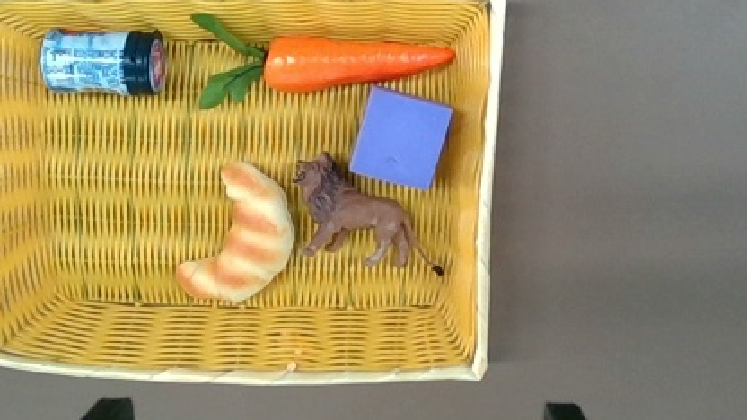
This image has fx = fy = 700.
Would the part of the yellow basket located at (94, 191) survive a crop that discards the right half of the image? yes
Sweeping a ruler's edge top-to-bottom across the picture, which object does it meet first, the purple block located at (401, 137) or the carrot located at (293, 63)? the carrot
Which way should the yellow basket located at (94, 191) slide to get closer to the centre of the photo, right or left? right
